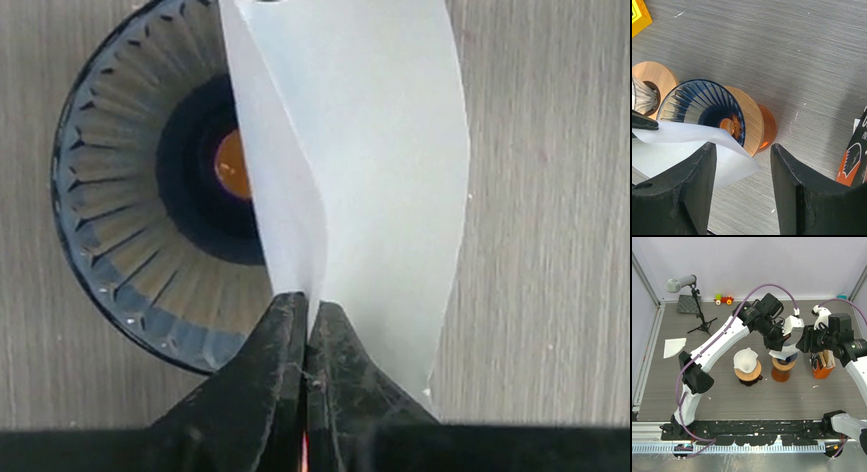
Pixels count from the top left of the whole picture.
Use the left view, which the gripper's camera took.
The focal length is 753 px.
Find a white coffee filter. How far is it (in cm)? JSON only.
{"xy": [370, 146], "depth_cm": 14.5}
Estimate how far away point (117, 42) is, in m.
0.164
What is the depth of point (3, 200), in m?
0.353
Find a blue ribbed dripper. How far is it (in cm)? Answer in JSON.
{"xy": [127, 190], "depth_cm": 19.1}
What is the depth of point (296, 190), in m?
0.148
